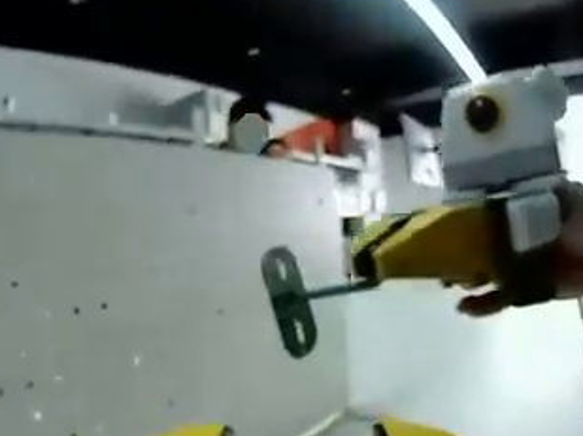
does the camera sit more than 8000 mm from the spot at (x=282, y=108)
No
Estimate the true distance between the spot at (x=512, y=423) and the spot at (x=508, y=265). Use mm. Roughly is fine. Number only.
409
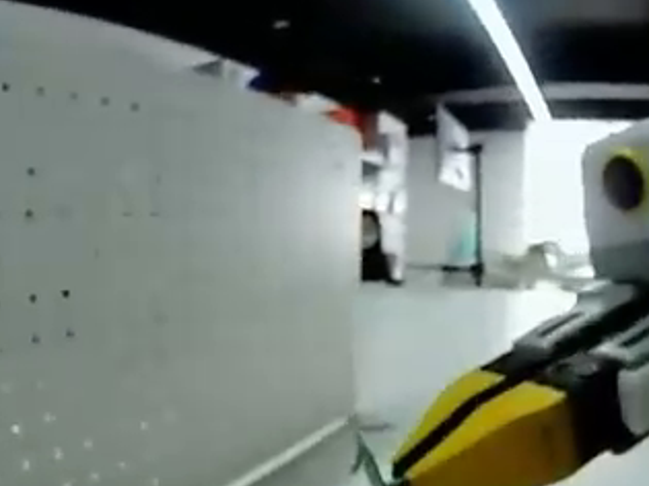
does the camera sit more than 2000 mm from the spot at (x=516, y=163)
Yes
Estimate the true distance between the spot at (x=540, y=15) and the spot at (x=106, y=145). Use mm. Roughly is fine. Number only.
3910
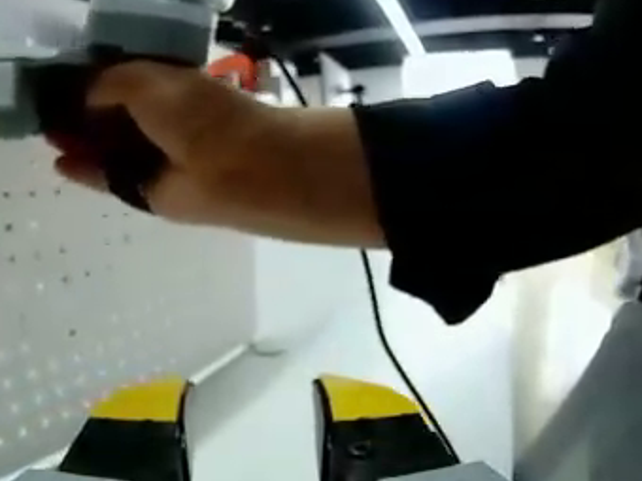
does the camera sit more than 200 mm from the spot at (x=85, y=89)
No
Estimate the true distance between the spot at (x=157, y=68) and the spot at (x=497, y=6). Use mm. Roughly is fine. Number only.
5092
